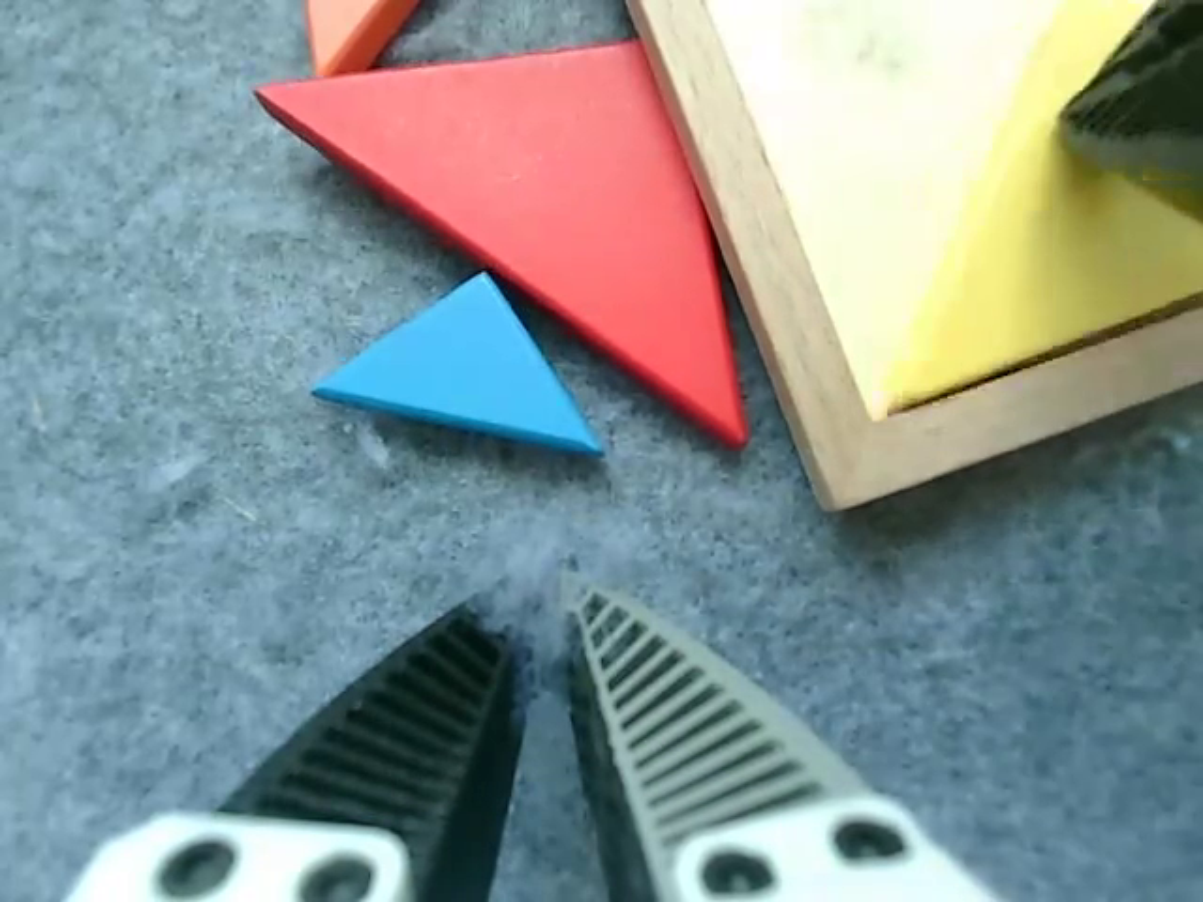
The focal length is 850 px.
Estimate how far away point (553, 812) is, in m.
0.132
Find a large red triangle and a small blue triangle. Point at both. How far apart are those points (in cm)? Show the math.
Large red triangle: pixel (544, 188), depth: about 13.4 cm
Small blue triangle: pixel (461, 369), depth: about 13.1 cm
Difference across the image: about 3.1 cm
Depth difference = 13.4 - 13.1 = 0.3 cm
Total distance = sqrt(difference across the image^2 + depth difference^2) = sqrt(3.1^2 + 0.3^2) = 3.1 cm
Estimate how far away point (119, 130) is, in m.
0.152
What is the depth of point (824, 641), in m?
0.131
